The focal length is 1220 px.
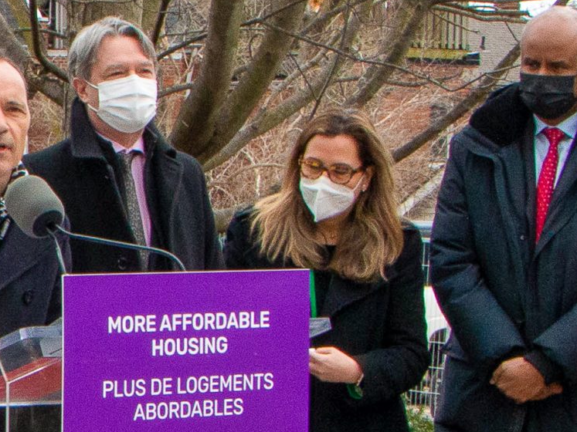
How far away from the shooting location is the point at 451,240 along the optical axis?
162 inches

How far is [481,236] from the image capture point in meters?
4.07

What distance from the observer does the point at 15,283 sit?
318 cm

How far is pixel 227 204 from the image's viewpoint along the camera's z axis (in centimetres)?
2043

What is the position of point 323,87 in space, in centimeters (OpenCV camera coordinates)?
(18, -68, 648)

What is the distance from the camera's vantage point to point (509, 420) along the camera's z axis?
4.01 m

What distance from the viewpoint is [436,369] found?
665 centimetres

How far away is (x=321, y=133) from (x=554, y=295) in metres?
0.93

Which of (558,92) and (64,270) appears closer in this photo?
(64,270)

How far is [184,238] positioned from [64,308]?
1449 mm

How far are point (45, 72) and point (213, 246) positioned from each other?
113 inches

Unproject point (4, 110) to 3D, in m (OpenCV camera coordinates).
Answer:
(-0.76, -0.28, 3.24)

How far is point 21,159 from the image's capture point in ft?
11.1

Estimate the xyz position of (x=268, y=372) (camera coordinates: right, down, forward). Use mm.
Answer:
(-43, 337, 2634)

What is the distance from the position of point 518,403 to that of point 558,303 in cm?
35

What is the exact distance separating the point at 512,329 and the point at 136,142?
4.40ft

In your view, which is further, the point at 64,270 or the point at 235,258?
the point at 235,258

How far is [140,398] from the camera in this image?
8.22ft

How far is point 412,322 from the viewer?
4051 millimetres

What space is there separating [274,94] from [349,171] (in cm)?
472

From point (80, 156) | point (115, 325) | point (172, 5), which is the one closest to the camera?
point (115, 325)

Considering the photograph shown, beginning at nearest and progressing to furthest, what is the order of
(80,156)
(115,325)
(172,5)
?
1. (115,325)
2. (80,156)
3. (172,5)

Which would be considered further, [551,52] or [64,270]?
[551,52]
